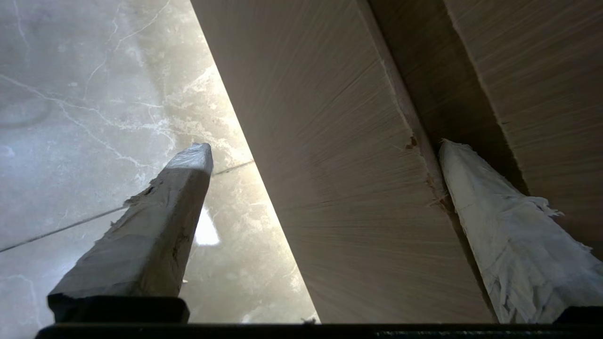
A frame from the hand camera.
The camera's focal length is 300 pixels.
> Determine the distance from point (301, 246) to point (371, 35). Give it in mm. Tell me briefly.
Looks like 219 mm.
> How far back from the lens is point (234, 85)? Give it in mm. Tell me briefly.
The camera is 298 mm from point (234, 85).
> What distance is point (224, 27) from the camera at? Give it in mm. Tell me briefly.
277 mm or so.
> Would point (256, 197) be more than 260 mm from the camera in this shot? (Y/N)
Y
